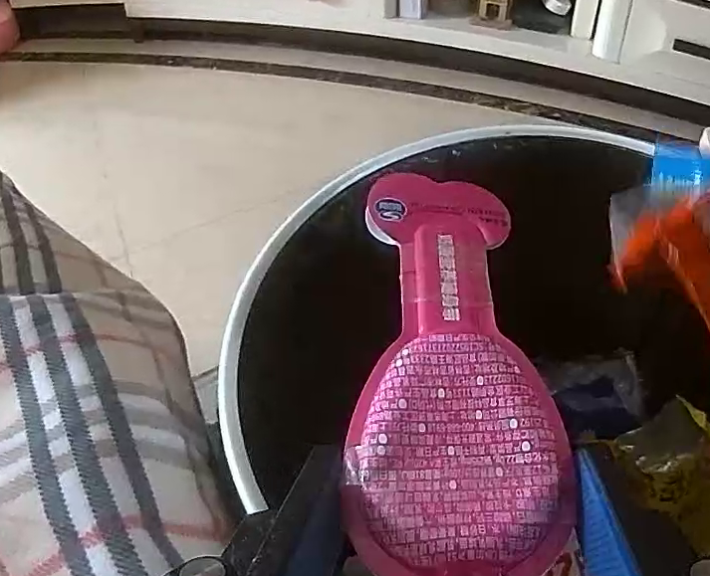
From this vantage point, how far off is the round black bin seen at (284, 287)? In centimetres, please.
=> ~18.8cm
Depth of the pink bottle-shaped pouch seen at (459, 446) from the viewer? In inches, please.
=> ~4.2in
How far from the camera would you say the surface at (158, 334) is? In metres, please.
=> ~0.226m
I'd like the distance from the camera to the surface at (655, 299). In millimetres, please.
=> ~239mm
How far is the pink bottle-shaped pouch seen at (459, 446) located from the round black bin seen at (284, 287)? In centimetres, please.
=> ~9.5cm
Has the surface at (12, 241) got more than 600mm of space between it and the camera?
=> no
